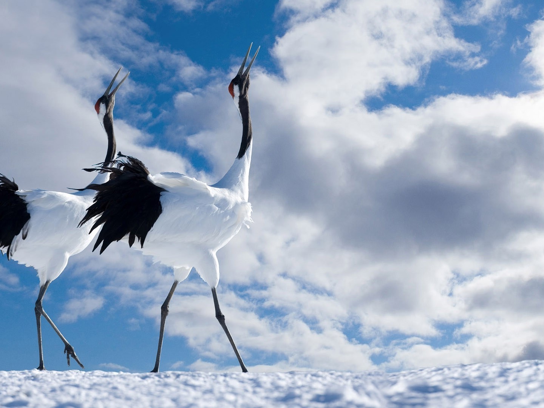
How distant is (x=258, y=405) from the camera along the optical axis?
308 cm

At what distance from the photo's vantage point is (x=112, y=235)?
29.2ft

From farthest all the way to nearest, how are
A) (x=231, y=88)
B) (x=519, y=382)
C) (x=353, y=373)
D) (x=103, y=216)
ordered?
1. (x=231, y=88)
2. (x=103, y=216)
3. (x=353, y=373)
4. (x=519, y=382)

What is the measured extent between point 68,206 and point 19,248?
1199mm

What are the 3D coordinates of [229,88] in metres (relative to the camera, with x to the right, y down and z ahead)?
(-0.86, -2.36, 11.52)

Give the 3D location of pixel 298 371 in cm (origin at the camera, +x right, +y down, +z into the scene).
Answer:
(19, 122, 404)

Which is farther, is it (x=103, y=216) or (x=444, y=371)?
(x=103, y=216)

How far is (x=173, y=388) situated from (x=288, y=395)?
765 mm

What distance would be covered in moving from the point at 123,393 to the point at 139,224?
5691 millimetres

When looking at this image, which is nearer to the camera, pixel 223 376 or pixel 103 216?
pixel 223 376

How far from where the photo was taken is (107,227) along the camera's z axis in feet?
29.3

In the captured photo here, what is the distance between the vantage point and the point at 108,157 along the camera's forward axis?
1316 centimetres

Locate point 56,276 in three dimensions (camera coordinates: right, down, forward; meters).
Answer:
(-4.06, 1.37, 10.83)

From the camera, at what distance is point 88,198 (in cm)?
1164

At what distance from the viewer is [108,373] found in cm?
456

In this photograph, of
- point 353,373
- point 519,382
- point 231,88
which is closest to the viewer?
point 519,382

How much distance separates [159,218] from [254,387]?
233 inches

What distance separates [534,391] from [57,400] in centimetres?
268

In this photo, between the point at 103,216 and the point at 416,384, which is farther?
the point at 103,216

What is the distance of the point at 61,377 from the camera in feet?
13.3

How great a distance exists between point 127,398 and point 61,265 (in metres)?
8.11

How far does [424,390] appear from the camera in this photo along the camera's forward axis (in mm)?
3022

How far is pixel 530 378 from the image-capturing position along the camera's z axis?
3094 mm
